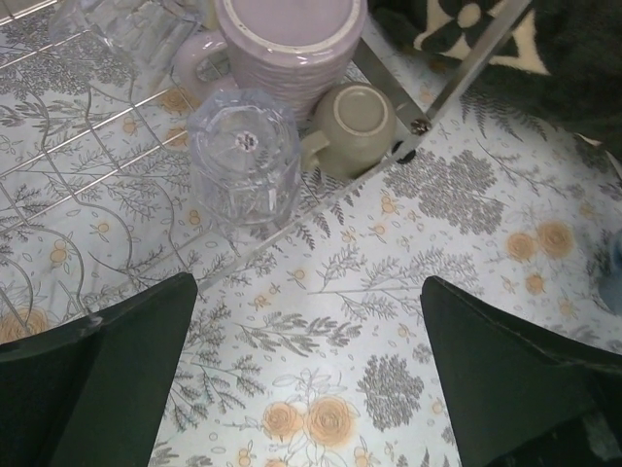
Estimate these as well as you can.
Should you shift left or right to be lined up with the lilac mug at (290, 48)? To bring the tool in line with the lilac mug at (290, 48), nudge it left.
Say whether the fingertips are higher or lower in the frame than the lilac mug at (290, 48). The fingertips are lower in the frame.
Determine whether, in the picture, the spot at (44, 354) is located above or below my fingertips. In the picture, the spot at (44, 354) is below the fingertips.
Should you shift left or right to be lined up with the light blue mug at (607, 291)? To bring the tool in line with the light blue mug at (607, 291), nudge it right.
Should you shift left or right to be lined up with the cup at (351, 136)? To bring the tool in line with the cup at (351, 136), nudge it right.
